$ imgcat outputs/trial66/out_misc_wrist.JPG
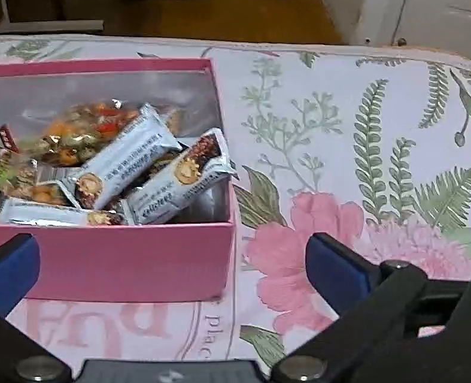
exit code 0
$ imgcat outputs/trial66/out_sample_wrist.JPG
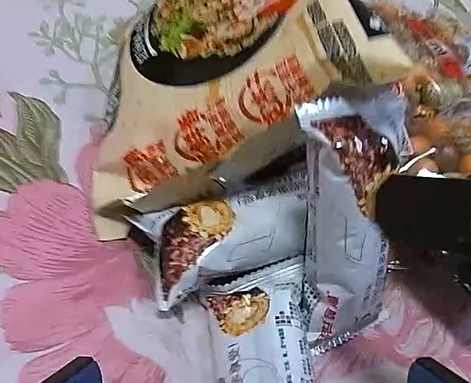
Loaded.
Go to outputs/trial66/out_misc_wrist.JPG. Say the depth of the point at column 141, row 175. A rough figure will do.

36 cm

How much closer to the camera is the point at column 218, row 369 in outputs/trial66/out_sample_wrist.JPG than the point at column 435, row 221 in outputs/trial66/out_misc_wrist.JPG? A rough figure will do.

26 cm

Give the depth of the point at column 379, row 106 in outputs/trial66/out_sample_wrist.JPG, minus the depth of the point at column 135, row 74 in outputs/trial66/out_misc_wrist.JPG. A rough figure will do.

-25 cm

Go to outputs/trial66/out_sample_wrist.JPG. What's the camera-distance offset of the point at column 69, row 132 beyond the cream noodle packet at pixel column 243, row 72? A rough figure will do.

7 cm

